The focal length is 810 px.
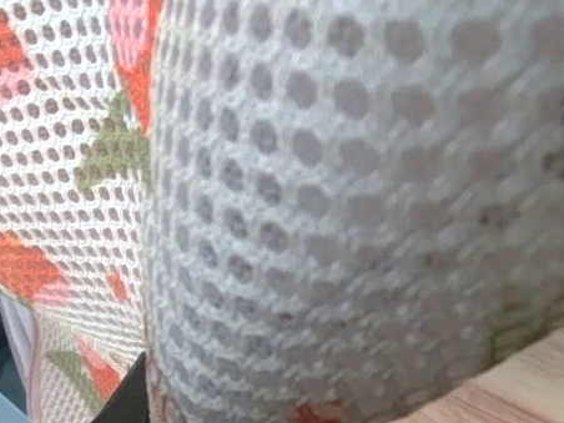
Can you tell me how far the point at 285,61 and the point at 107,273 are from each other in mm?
100

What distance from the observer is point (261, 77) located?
0.061 metres

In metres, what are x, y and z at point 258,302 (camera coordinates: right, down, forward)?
(-0.002, 0.008, 0.069)

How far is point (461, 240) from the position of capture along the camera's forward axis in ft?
0.197

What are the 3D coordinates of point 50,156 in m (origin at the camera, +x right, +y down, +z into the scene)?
(-0.041, -0.010, 0.140)

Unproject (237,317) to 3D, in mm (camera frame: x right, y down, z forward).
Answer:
(-4, 9, 71)

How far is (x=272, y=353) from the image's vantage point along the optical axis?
0.232ft

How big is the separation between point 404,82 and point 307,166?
0.033ft

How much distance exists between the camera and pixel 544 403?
0.496 feet

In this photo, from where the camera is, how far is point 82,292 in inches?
6.31

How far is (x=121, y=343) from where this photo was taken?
0.166m

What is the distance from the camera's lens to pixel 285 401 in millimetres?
74

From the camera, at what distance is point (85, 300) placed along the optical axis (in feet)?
0.529

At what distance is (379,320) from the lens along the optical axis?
66mm
